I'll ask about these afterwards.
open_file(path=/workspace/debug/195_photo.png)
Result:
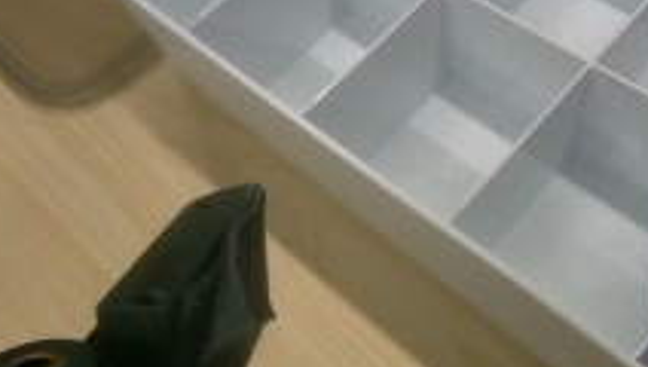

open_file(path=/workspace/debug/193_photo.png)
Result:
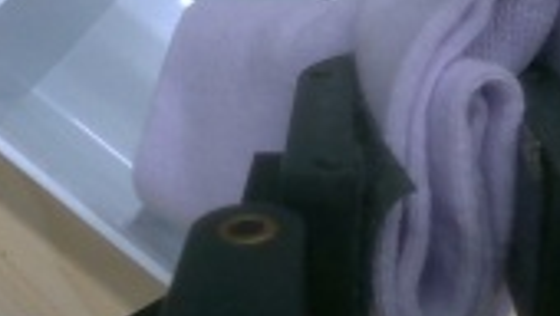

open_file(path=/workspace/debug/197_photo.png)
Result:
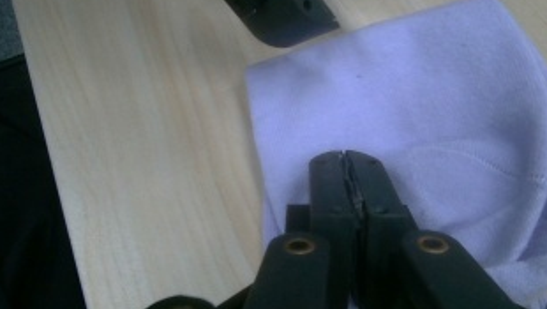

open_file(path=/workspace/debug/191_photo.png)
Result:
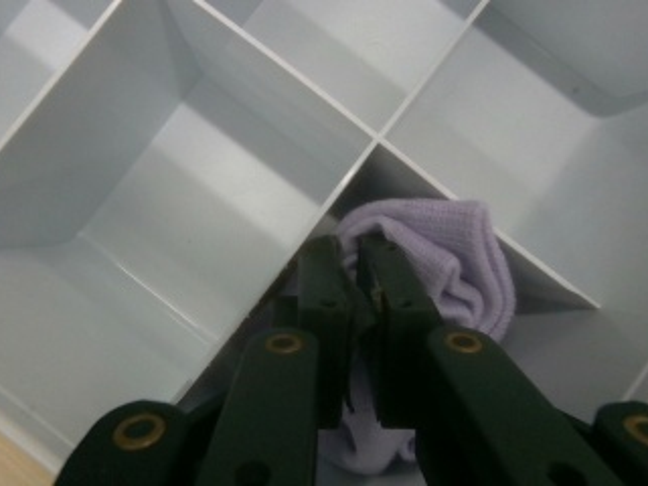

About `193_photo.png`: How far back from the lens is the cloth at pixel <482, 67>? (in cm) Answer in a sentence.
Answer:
The depth is 8.2 cm.
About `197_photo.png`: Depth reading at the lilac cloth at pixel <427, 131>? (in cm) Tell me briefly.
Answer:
Close to 9.4 cm.
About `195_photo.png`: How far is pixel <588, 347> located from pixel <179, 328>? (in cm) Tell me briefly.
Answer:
Close to 12.0 cm.
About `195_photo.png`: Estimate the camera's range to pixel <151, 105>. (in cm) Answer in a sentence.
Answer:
It's 30.8 cm away.
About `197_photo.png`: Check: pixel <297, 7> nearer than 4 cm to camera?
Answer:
Nope.
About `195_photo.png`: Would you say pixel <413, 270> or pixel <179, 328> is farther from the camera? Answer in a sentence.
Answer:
I'd go with pixel <413, 270>.
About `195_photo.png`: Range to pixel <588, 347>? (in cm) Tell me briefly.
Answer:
About 15.6 cm from the camera.
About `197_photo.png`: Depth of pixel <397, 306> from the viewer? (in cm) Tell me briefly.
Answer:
Around 6.6 cm.
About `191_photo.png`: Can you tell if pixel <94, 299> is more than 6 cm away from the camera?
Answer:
Yep.
